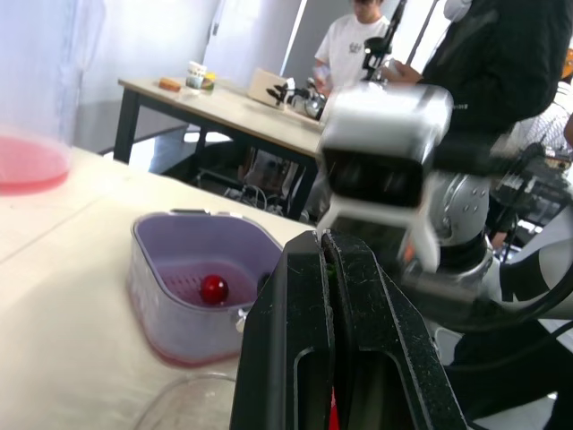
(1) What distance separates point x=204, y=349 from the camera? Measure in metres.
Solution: 0.293 metres
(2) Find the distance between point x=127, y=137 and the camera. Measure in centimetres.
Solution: 130.2 centimetres
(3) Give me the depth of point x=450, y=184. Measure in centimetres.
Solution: 24.4 centimetres
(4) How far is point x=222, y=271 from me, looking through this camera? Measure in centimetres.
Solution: 40.0 centimetres
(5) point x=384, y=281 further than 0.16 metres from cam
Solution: nope
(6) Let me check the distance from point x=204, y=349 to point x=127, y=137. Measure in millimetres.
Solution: 1215 millimetres
